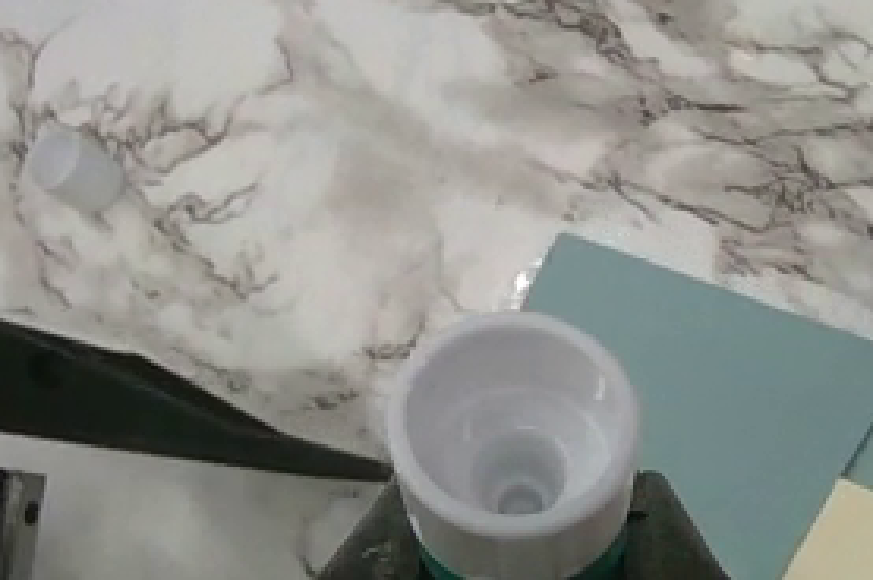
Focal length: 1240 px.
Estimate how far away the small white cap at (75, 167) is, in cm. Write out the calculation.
True size ≈ 2.8 cm
Opposite edges: (33, 143), (120, 194)
Apparent size = √((120 - 33)² + (194 - 143)²) = 101 px
Depth = focal length · true size / apparent size = 1240 · 2.8 / 101 = 34.4 cm
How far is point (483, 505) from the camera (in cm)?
10.8
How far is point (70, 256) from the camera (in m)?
0.379
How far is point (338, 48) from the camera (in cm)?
36.5
